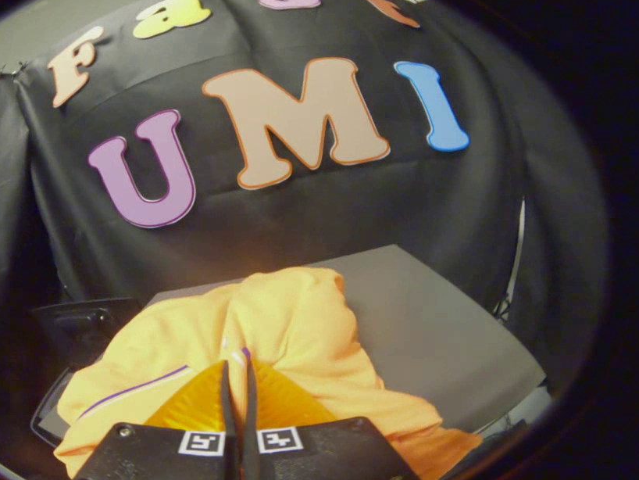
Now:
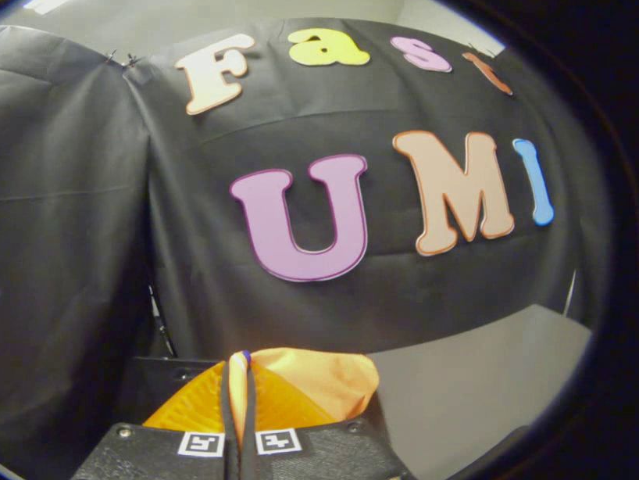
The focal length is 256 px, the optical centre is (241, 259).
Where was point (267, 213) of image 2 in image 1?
[115, 174]
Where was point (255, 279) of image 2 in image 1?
[123, 230]
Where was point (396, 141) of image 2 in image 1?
[206, 86]
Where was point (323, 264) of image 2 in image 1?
[166, 209]
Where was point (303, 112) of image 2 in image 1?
[132, 83]
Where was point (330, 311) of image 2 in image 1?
[182, 252]
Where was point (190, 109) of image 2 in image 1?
[55, 102]
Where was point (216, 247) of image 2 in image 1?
[89, 210]
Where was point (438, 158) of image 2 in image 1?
[260, 91]
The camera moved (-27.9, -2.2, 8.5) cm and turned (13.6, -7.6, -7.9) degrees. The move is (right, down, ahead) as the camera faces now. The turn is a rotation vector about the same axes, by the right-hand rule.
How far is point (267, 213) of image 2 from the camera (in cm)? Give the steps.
In image 1: (115, 174)
Lens distortion: too large to triangulate
Depth ≈ 57.9 cm
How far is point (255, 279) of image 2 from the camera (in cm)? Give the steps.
In image 1: (123, 230)
Lens distortion: too large to triangulate
Depth ≈ 62.2 cm
